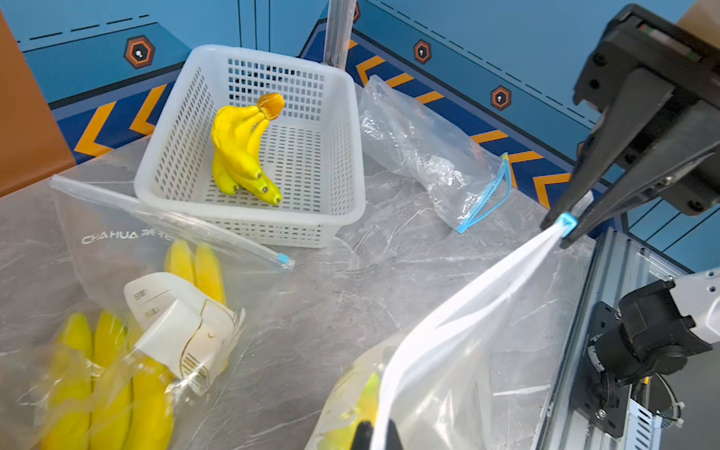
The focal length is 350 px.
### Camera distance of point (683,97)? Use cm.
~16.1 cm.

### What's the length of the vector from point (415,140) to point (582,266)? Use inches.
~14.7 in.

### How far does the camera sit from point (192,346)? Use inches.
~12.0 in.

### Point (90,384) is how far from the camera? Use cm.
~29.0 cm.

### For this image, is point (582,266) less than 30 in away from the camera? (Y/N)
Y.

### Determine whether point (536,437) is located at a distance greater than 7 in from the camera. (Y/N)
Y.

